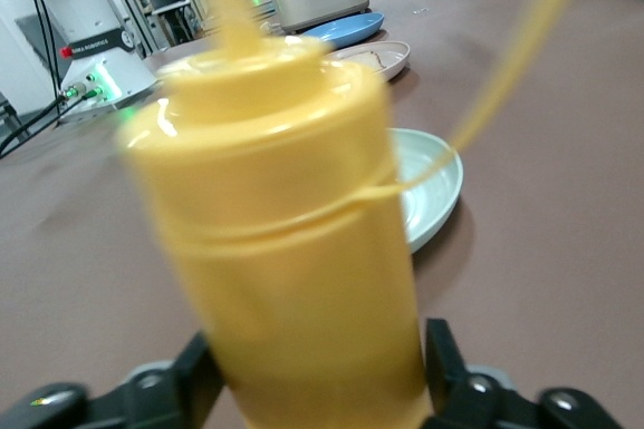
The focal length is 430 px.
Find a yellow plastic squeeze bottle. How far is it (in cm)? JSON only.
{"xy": [261, 146], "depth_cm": 8.8}
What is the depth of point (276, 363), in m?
0.113
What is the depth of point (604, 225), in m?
0.266
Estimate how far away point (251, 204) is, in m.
0.092
